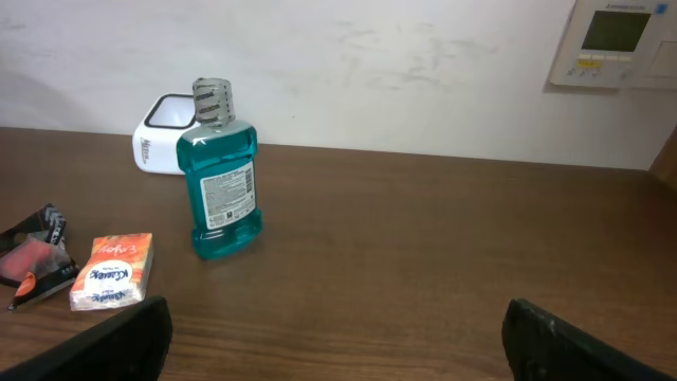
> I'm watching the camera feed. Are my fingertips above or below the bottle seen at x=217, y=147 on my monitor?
In the image, the fingertips are below the bottle seen at x=217, y=147.
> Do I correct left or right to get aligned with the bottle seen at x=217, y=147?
It's left for the bottle seen at x=217, y=147.
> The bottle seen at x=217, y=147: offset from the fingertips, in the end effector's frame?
You'd move 10.6 centimeters left, 2.2 centimeters down and 22.0 centimeters forward.
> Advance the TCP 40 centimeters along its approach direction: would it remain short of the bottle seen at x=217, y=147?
No
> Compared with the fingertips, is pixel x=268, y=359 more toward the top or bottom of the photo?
Pixel x=268, y=359 is closer to the bottom edge than the fingertips.
